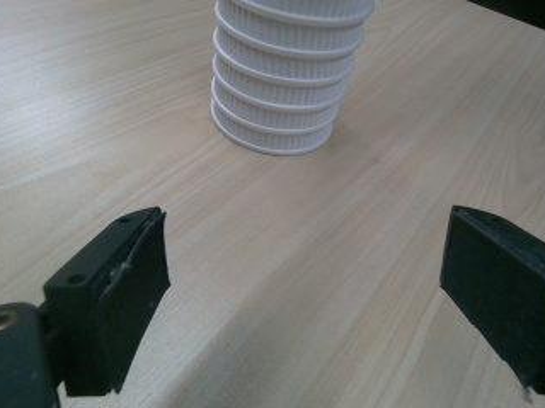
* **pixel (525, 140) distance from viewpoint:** 27.4 centimeters
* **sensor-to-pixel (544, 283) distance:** 6.3 centimeters
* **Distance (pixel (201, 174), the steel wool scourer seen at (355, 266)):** not in frame
